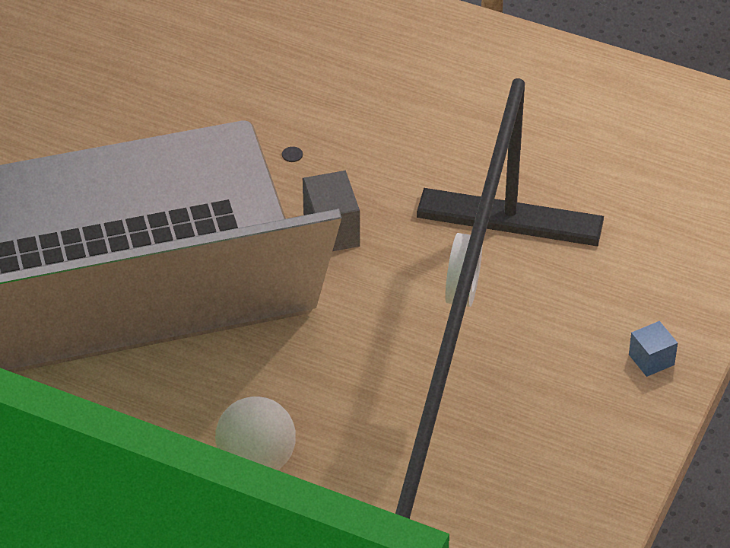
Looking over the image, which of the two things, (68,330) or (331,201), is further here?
(331,201)

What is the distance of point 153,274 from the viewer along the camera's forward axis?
1785 millimetres

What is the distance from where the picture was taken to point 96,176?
2.072 m

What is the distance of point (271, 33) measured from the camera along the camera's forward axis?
7.286ft

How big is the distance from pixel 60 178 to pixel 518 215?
404 mm

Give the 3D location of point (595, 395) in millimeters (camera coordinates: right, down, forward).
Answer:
(188, 99, 1913)

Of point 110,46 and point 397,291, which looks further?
point 110,46

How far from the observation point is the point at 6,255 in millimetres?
2004

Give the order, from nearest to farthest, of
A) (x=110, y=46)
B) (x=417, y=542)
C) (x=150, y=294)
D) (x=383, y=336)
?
(x=417, y=542)
(x=150, y=294)
(x=383, y=336)
(x=110, y=46)

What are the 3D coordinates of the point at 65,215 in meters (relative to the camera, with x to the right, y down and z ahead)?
(-0.260, -0.051, 2.038)

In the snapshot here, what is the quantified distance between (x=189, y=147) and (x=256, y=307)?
0.754 ft

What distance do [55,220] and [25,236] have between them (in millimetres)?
31

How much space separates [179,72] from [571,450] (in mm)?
563

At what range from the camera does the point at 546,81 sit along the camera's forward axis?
217.4cm

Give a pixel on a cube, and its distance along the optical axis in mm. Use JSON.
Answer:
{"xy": [652, 348], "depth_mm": 1911}

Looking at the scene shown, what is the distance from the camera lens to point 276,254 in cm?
181.1

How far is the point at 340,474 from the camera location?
6.092ft

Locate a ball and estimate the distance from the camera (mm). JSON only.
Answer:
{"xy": [257, 431], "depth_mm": 1812}

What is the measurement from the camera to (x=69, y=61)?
2194 millimetres
